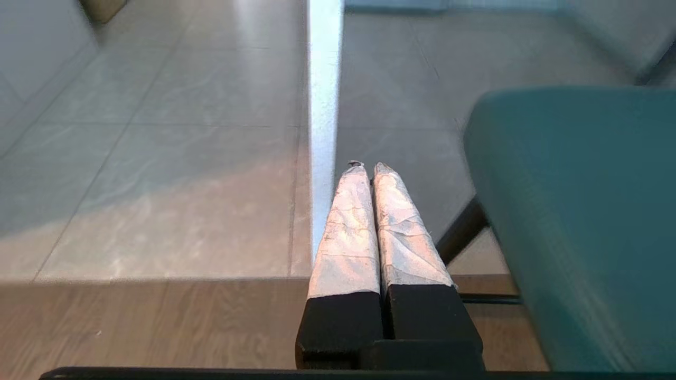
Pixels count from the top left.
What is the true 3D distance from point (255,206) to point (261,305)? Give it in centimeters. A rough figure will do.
32 cm
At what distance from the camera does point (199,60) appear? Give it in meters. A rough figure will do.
1.60 m
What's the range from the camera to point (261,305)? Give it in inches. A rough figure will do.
33 in
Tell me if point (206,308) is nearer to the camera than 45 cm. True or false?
false
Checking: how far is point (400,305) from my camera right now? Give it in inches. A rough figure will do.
3 in
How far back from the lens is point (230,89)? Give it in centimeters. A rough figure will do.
146 cm
